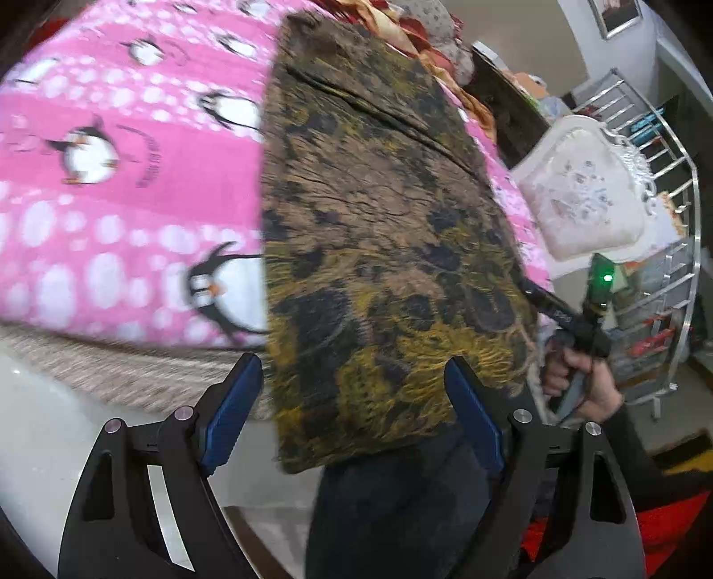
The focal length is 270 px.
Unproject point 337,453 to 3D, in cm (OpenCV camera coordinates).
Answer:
(-0.8, 8.2, 12.1)

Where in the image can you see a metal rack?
(659, 276)

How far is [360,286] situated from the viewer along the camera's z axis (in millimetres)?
157

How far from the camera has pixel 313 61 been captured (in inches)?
8.99

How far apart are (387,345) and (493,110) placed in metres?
1.53

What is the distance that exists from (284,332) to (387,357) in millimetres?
60

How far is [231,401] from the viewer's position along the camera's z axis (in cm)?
7.7

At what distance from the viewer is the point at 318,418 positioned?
4.67 inches

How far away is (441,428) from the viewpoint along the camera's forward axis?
16.0cm

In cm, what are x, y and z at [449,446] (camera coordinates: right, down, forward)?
(6.7, 10.8, 15.9)

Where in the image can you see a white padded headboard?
[584, 187]

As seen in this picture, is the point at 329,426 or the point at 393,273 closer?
the point at 329,426

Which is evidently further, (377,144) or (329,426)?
(377,144)

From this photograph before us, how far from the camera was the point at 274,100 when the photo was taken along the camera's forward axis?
179 millimetres

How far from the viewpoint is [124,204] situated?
90mm

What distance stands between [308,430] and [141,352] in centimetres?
8.1

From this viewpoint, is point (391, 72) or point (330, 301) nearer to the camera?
point (330, 301)

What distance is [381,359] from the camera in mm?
148

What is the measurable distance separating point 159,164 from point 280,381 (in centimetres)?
12.9
